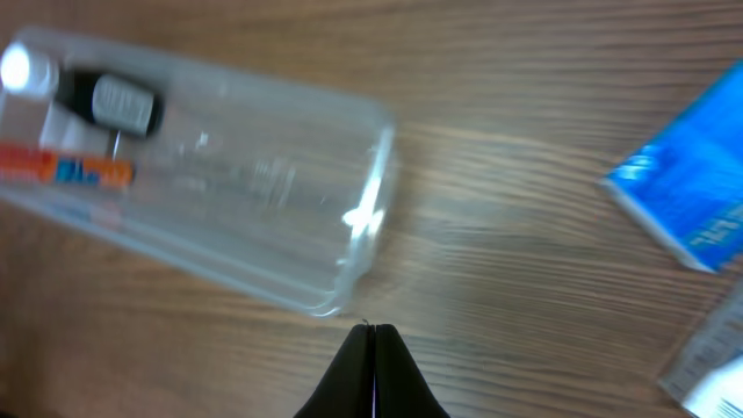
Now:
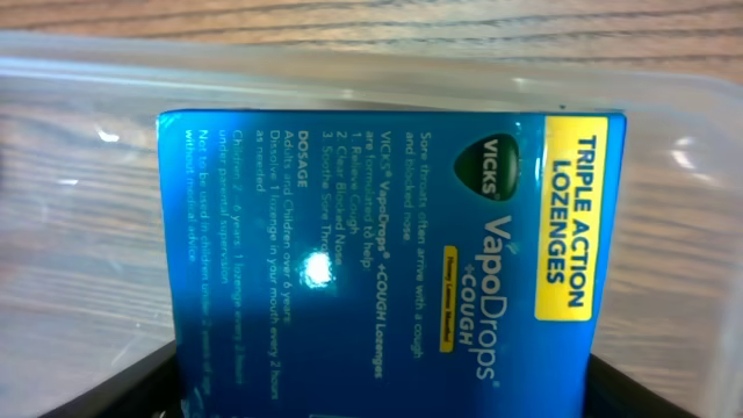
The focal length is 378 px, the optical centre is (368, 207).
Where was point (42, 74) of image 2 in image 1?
[193, 83]
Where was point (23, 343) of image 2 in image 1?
[143, 222]
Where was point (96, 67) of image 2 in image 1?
[218, 81]
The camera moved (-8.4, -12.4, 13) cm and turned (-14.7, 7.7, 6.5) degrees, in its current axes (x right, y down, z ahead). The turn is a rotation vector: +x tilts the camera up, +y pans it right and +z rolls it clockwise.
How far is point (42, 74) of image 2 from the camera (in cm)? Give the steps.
In image 1: (193, 83)
Lens distortion: small
Corrected for the turn = (193, 83) rotated by (14.7, -7.7, -6.5) degrees = (75, -24)
Parallax in y = -24 − 74 = -98 px
Pixels from centre = -24 − 207 = -231 px
Depth = (focal length × move down − pixels from centre × move ahead) ÷ parallax = (378 × (-12.4) − (-231) × 13) ÷ (-98) = (-4687.2 − (-3003)) ÷ (-98) = -1684.2 ÷ (-98) = 17.2 cm
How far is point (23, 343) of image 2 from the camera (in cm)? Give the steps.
In image 1: (143, 222)
Lens distortion: small
Corrected for the turn = (143, 222) rotated by (14.7, -7.7, -6.5) degrees = (61, 152)
Parallax in y = 152 − 343 = -191 px
Pixels from centre = 152 − 207 = -55 px
Depth = (focal length × move down − pixels from centre × move ahead) ÷ parallax = (378 × (-12.4) − (-55) × 13) ÷ (-191) = (-4687.2 − (-715)) ÷ (-191) = -3972.2 ÷ (-191) = 20.8 cm
